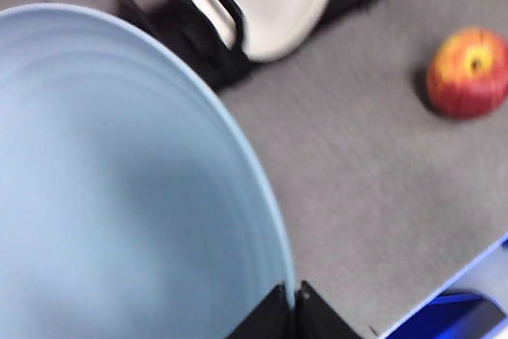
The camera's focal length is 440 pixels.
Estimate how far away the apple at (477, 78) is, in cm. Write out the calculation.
Real size ≈ 6.8 cm
Opposite edges: (435, 53), (506, 96)
Size in the image = √((506 - 435)² + (96 - 53)²) = 83 px
Depth = focal length × real size / size in the image = 440 × 6.8 / 83 = 36.0 cm
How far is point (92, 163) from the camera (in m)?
0.18
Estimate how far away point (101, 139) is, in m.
0.18
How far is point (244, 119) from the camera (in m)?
0.42
